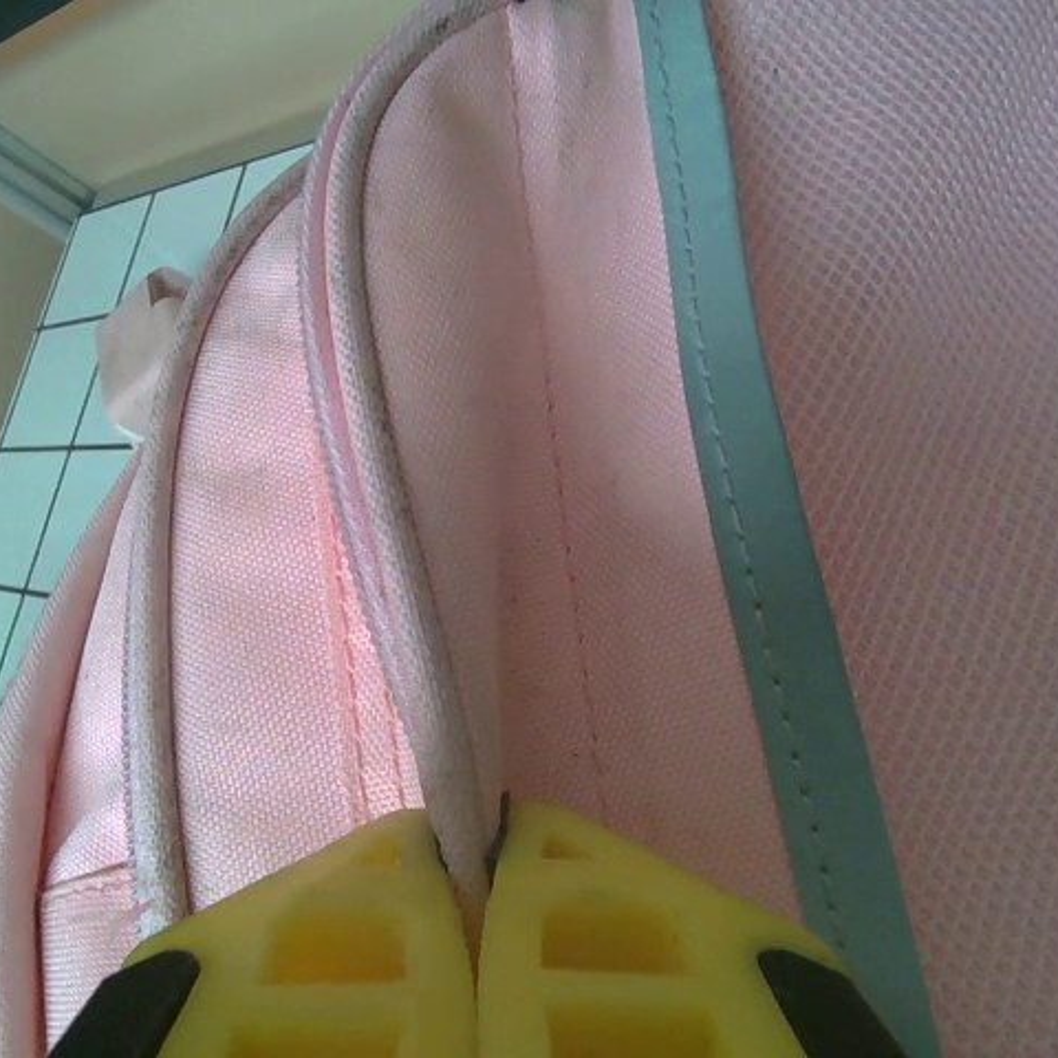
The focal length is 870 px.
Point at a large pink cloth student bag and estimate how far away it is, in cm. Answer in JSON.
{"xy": [770, 578], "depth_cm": 11.5}
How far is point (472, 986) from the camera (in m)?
0.062
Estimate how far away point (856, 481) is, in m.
0.119
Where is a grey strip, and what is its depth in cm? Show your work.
Location: (823, 783)
Edges: (717, 543), (805, 523)
Apparent span = sqrt((805 - 717)^2 + (543 - 523)^2) = 90 px
Real span ≈ 1.2 cm
Distance = focal length * real span / apparent span = 870 * 1.2 / 90 = 11.6 cm
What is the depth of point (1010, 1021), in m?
0.102
